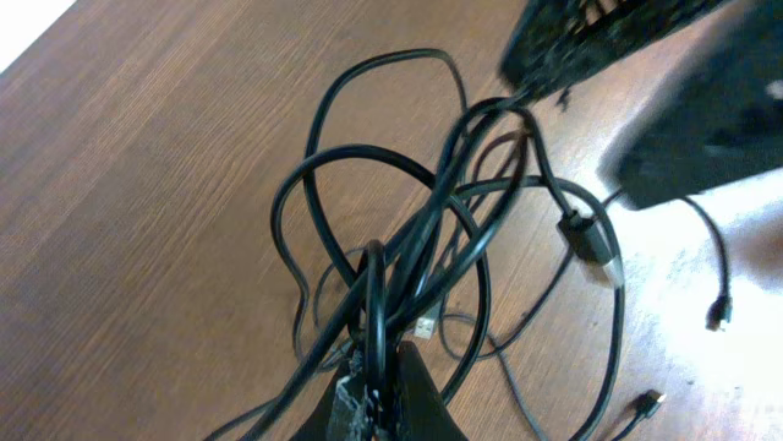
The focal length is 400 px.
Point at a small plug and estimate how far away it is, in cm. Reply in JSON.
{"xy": [718, 314], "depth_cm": 31.6}
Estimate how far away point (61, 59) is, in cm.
36.7
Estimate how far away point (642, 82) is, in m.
0.375
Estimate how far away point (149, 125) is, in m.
0.350
